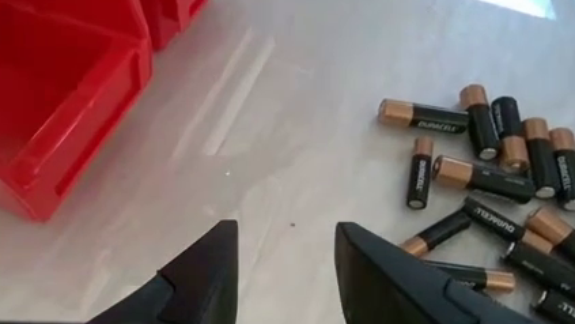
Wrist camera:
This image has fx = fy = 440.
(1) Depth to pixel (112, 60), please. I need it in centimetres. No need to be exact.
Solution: around 19 cm
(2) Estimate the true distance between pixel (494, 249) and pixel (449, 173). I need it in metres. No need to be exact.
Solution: around 0.04 m
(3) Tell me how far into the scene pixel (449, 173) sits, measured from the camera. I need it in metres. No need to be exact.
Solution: around 0.24 m
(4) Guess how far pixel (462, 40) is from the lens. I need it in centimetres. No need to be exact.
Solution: around 32 cm
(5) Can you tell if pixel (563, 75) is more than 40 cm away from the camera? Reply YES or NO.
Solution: NO
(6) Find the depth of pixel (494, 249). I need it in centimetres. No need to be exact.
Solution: around 23 cm
